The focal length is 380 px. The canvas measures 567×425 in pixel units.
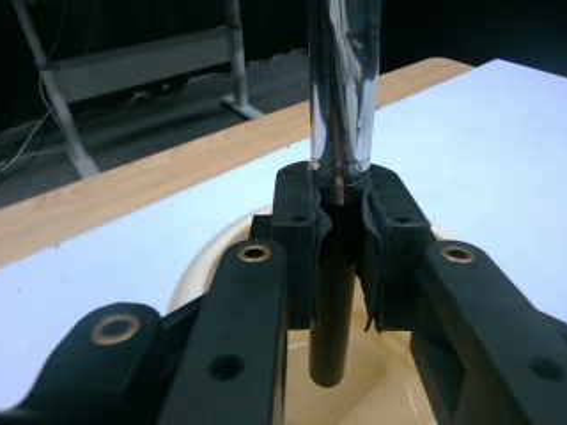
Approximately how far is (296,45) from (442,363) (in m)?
2.531

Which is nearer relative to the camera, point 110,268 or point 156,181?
point 110,268

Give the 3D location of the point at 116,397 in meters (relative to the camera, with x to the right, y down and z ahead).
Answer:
(-0.022, 0.024, 0.051)

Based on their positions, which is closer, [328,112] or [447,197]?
[328,112]

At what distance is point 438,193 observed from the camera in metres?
0.298

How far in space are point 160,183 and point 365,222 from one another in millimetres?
287

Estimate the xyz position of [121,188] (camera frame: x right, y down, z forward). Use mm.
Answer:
(-140, -21, 341)

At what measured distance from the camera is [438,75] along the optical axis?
0.541m

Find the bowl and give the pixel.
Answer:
[225, 243]

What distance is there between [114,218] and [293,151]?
6.25 inches

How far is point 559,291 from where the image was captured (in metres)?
0.220

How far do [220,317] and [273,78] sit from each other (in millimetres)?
2257

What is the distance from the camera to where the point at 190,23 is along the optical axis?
170.8 centimetres

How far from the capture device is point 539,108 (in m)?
0.416

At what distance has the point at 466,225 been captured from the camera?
0.267 metres

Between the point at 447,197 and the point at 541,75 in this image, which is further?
the point at 541,75

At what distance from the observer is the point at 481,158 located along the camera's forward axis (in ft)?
1.108

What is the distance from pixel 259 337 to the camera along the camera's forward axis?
0.058 m

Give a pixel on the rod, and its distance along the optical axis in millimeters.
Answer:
(341, 98), 89 millimeters
